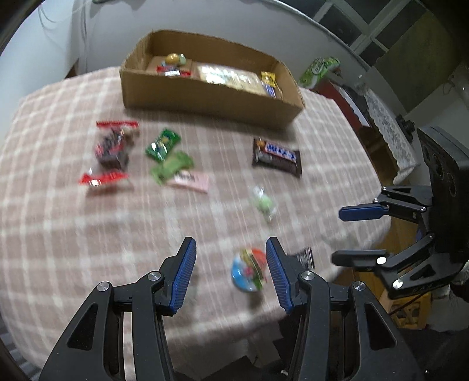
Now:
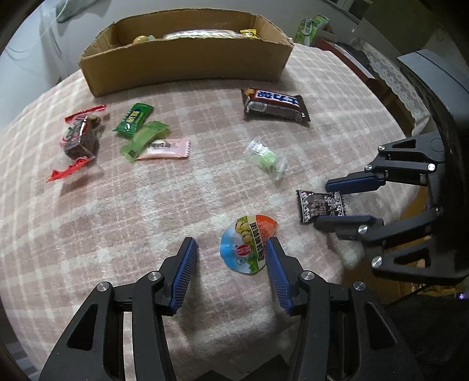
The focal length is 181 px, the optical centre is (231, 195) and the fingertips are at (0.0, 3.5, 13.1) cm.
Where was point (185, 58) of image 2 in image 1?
[216, 100]
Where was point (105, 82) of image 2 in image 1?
[139, 98]
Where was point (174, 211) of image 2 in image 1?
[192, 231]
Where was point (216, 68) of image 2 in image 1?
[237, 113]
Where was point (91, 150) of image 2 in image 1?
[123, 164]
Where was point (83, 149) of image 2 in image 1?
[120, 164]
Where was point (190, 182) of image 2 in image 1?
[206, 211]
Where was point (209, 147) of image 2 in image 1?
[223, 185]
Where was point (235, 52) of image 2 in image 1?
[257, 105]
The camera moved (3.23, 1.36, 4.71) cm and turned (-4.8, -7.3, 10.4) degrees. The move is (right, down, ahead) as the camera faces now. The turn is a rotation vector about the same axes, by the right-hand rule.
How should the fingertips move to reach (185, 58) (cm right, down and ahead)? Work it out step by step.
Same point in image 1: (216, 100)
Lens distortion: too large to triangulate
Depth ≈ 14.6 cm
Right of the camera ≈ -4.8 cm
Down from the camera ≈ -14.4 cm
From the fingertips = (right, down, depth) − fingertips = (-4.8, -14.4, 14.6) − (0.0, 3.5, 13.1) = (-4.8, -17.9, 1.5) cm
Is that point where the fingertips would close? no
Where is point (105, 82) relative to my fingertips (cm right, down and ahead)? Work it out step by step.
Same point in image 1: (139, 98)
Lens distortion: too large to triangulate
Depth ≈ 13.8 cm
Right of the camera ≈ -14.4 cm
Down from the camera ≈ -12.9 cm
From the fingertips = (right, down, depth) − fingertips = (-14.4, -12.9, 13.8) − (0.0, 3.5, 13.1) = (-14.4, -16.4, 0.7) cm
Is that point where the fingertips would close? no
